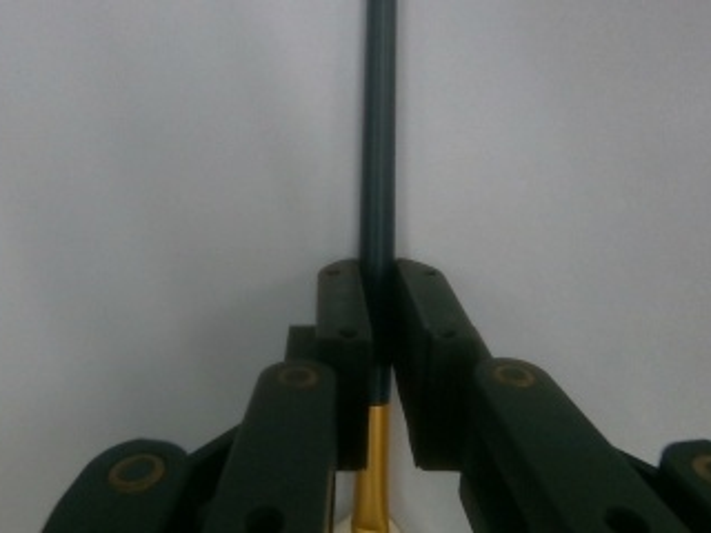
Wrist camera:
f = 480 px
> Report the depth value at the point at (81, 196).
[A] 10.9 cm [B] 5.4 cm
A
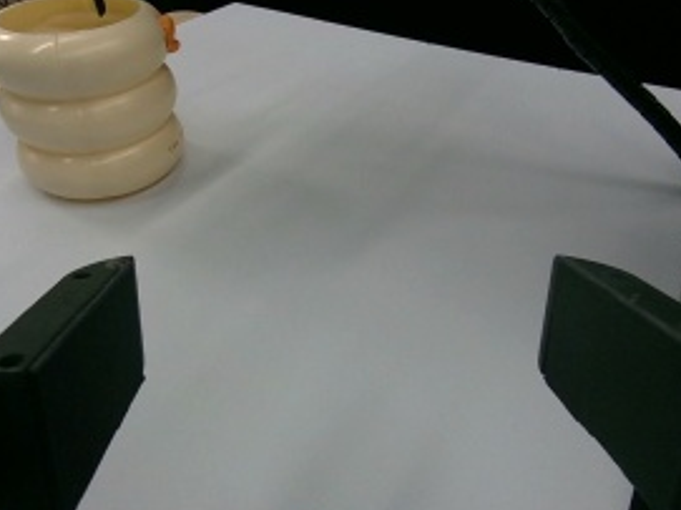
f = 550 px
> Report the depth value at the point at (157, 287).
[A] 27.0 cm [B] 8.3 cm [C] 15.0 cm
A
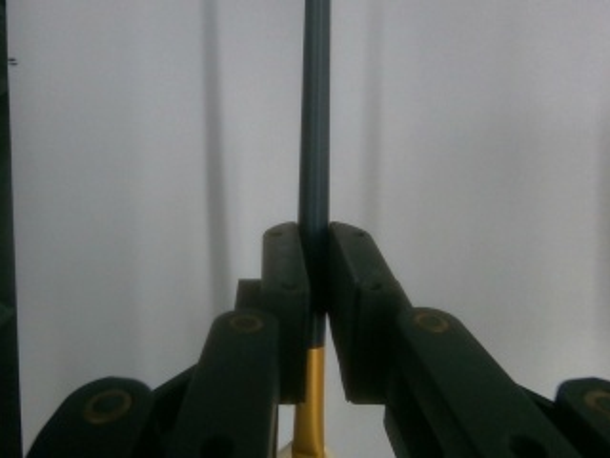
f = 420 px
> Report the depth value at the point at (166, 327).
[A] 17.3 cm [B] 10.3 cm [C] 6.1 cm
A
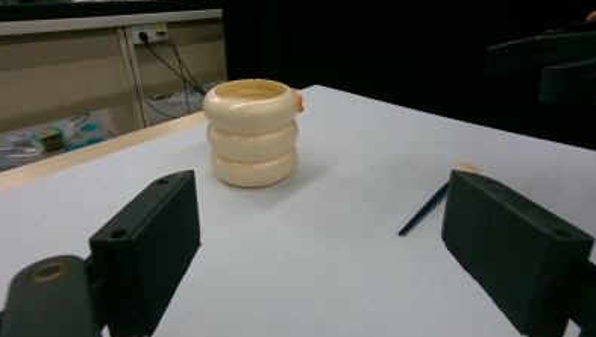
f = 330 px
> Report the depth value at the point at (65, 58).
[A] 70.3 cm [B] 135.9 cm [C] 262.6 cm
B
